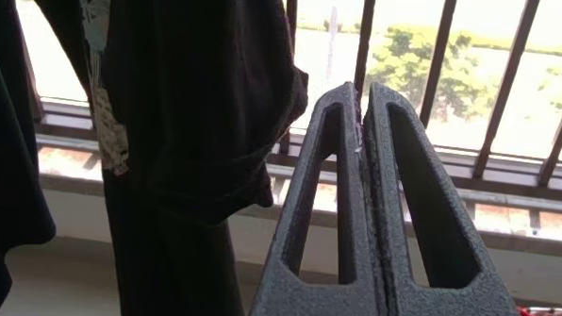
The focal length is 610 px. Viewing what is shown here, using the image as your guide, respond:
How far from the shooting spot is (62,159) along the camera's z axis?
4.190ft

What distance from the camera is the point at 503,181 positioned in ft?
3.887

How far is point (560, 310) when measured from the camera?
963 mm

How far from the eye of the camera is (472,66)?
1072mm

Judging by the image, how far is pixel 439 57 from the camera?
40.85 inches

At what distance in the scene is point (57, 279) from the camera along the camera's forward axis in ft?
4.606

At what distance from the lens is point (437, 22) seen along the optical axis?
3.343ft

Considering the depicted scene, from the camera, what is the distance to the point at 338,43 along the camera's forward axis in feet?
3.540

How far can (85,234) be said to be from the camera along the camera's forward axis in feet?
4.515
